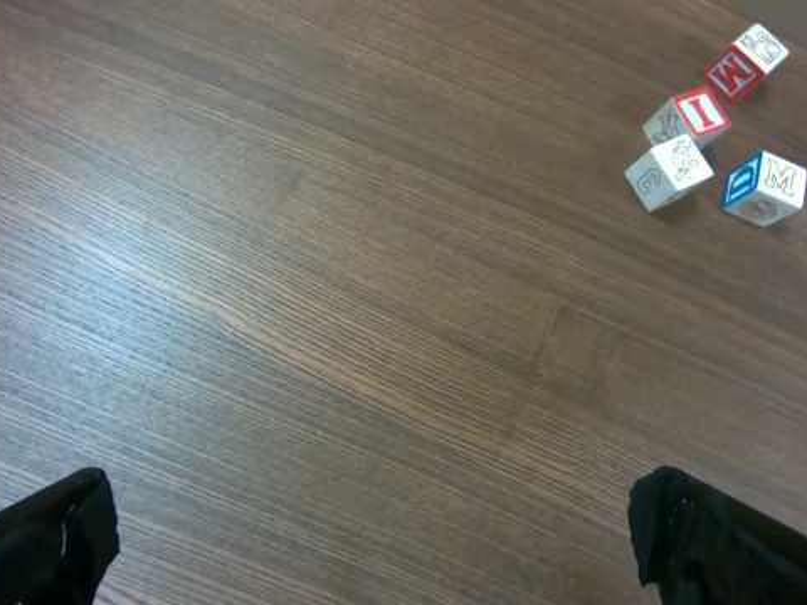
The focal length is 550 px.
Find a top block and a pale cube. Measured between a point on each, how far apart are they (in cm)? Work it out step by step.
Top block: pixel (757, 52), depth: about 34.9 cm
Pale cube: pixel (769, 178), depth: about 32.0 cm
Gap across the image: about 9.0 cm
Depth gap = 34.9 - 32.0 = 2.9 cm
Total distance = sqrt(gap across the image^2 + depth gap^2) = sqrt(9.0^2 + 2.9^2) = 9.5 cm
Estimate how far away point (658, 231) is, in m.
0.33
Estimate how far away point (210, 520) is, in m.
0.25
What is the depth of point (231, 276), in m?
0.28
